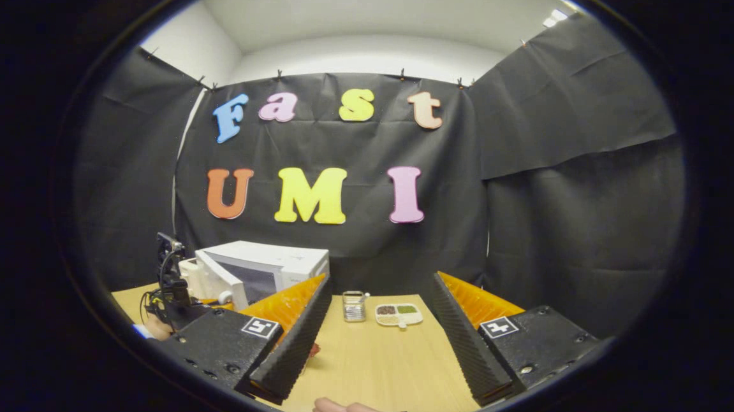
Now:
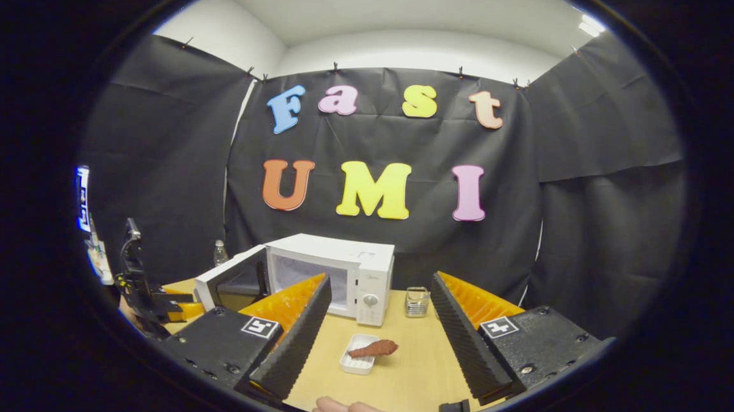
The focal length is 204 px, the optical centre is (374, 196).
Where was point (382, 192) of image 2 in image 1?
[318, 197]
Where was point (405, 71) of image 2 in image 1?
[346, 76]
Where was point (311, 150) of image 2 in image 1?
[251, 158]
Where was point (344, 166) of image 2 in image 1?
[281, 173]
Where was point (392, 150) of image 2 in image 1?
[328, 155]
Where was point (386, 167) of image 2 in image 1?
[322, 172]
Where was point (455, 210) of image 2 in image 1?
[392, 212]
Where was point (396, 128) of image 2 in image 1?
[333, 133]
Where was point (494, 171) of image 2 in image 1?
[433, 171]
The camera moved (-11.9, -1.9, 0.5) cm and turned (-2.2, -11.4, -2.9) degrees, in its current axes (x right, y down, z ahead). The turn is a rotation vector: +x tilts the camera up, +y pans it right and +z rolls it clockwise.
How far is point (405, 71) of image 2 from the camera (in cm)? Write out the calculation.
Match in image 1: (346, 76)
Lens distortion: too large to triangulate
Depth by eye: about 106.5 cm
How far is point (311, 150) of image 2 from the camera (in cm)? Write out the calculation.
Match in image 1: (251, 158)
Lens distortion: too large to triangulate
Depth by eye: about 107.9 cm
